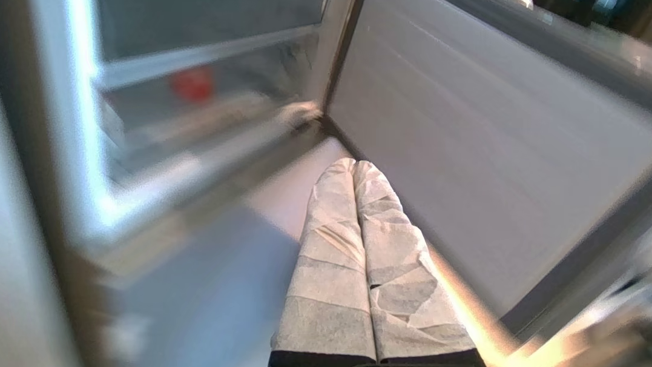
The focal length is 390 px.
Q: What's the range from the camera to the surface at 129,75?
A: 445 millimeters
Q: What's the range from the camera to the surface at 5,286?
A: 409 millimeters
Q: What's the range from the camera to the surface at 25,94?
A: 340 millimeters
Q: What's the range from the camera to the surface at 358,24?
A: 739 millimeters
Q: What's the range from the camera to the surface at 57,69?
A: 340 millimeters
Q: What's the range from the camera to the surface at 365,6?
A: 715 millimeters
